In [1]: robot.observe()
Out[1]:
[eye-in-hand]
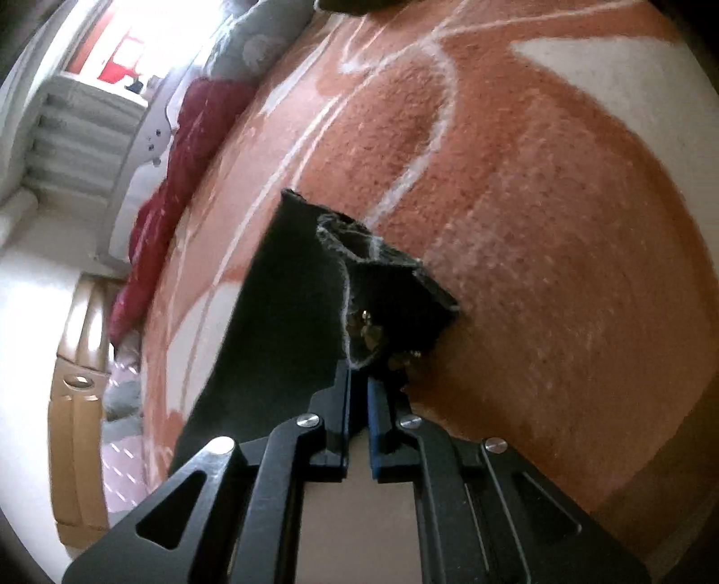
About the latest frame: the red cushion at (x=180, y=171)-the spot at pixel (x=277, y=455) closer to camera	The spot at pixel (x=277, y=455).
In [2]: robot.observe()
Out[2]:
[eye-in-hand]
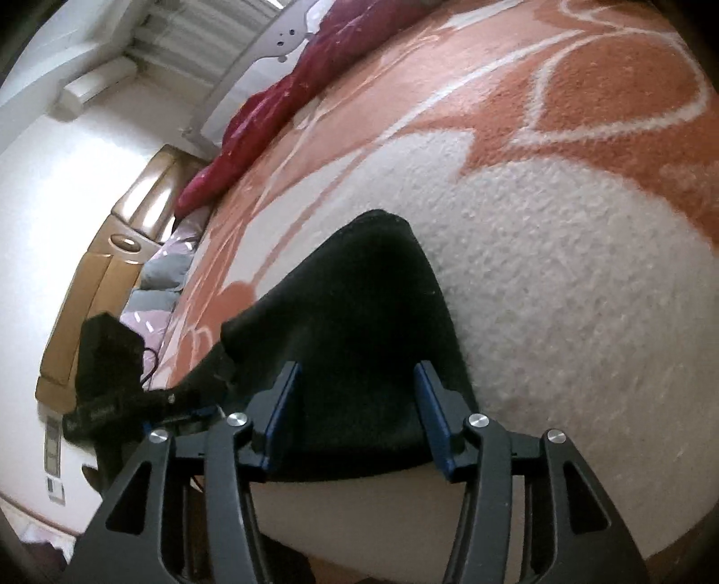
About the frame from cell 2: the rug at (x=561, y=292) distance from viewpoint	11 cm.
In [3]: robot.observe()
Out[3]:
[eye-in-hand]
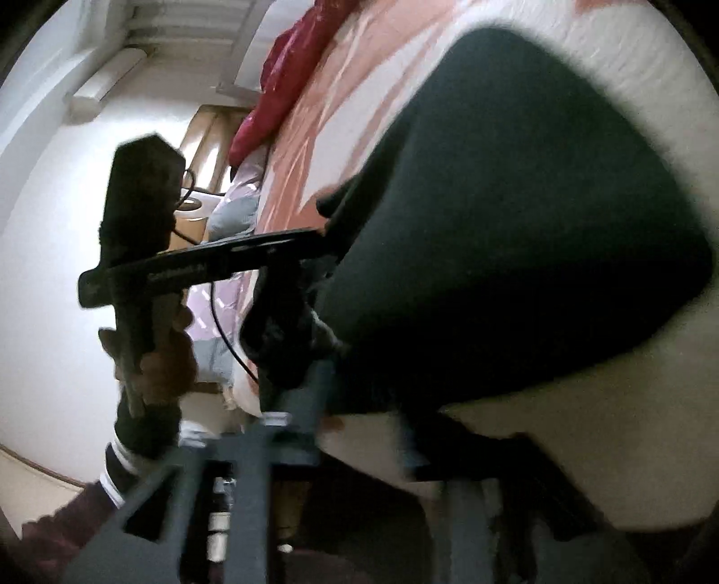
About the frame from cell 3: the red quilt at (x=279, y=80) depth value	79 cm.
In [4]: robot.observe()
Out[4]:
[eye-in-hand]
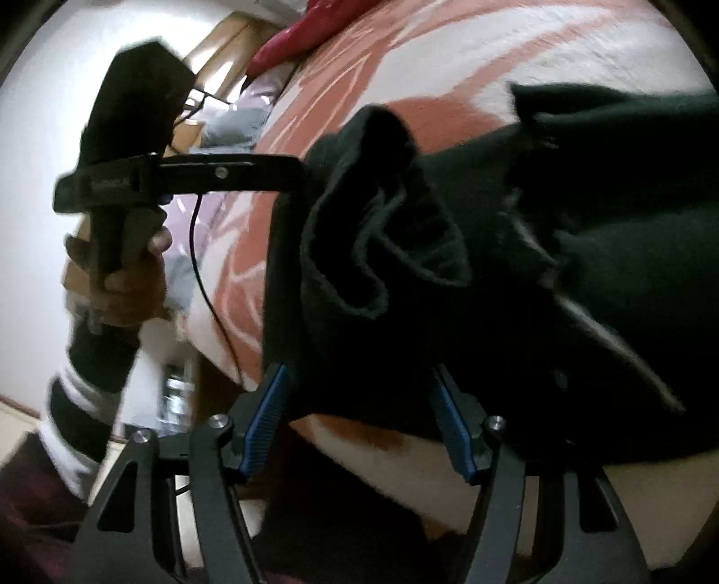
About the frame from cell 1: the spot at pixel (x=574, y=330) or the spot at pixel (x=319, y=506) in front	The spot at pixel (x=574, y=330).
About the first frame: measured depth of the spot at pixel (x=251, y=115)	57 cm.
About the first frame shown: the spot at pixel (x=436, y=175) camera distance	14 cm.
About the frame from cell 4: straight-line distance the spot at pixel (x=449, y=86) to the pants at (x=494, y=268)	20 cm.
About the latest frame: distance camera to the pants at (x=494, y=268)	11 cm.
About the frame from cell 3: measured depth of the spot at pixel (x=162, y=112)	126 cm.
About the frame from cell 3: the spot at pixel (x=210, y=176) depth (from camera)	131 cm.
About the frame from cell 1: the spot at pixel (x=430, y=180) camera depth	15 cm.
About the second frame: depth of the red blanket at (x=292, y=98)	78 cm.
